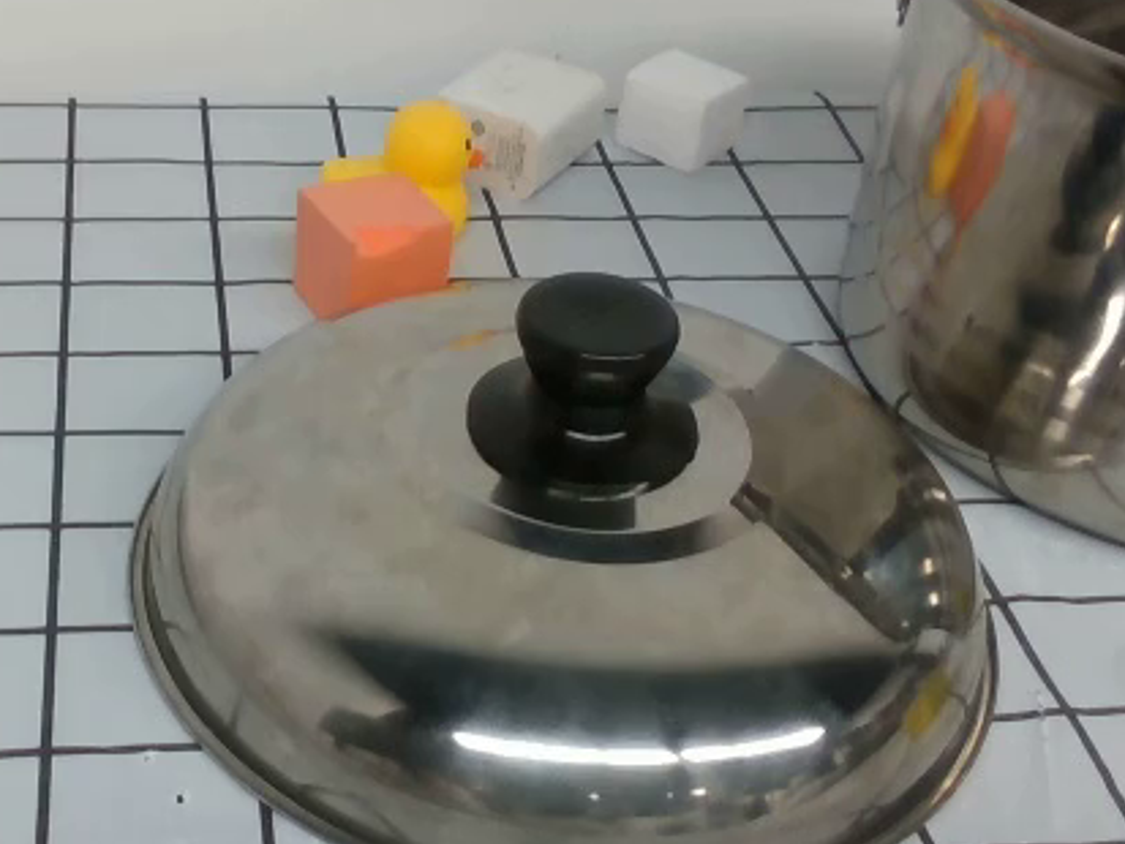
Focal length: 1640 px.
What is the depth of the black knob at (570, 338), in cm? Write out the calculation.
Actual size ≈ 3.3 cm
Edges: (518, 312), (652, 379)
Size in pixels = √((652 - 518)² + (379 - 312)²) = 150 px
Distance = focal length · actual size / size in pixels = 1640 · 3.3 / 150 = 36.1 cm
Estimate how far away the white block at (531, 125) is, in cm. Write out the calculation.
Actual size ≈ 5.1 cm
Edges: (479, 62), (565, 165)
Size in pixels = √((565 - 479)² + (165 - 62)²) = 134 px
Distance = focal length · actual size / size in pixels = 1640 · 5.1 / 134 = 62.4 cm
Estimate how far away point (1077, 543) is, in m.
0.447
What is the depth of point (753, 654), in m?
0.340
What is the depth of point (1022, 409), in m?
0.441
